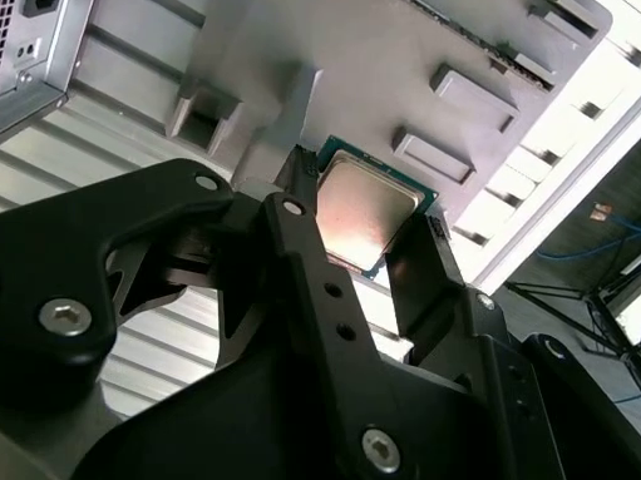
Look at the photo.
how far away is the spot at pixel column 341, row 18 from the camera in this shot
(Unit: m)
0.300
Tell me if the grey fixture plate at pixel column 389, row 55 is farther away than the spot at pixel column 65, row 305. Return a boolean.
True
I'm trying to figure out if the spot at pixel column 171, row 15 or the cpu at pixel column 365, row 208 is closer to the camera. Which?
cpu at pixel column 365, row 208
Can you tell how far the spot at pixel column 413, row 143 is from the camera? (Unit: m)
0.330
how far between the grey fixture plate at pixel column 389, row 55 and the spot at pixel column 205, row 143
(Unit: m)
0.128
Need the closer of the spot at pixel column 341, row 342 and the spot at pixel column 187, row 78 to the camera.
spot at pixel column 341, row 342
How far off is the spot at pixel column 205, row 143 from whoever took this picture? (Unit: m)
0.312
Work out how far the spot at pixel column 413, row 143 is from the cpu at pixel column 365, row 208. (Unit: m)
0.193
